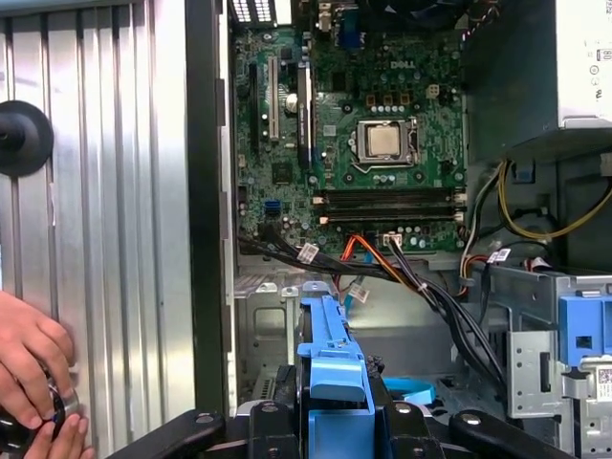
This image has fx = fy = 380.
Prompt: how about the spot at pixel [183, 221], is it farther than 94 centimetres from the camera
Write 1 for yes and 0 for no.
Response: 0

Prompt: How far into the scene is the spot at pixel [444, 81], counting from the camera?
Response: 40.4 centimetres

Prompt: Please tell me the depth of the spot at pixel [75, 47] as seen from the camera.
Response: 41.8 centimetres

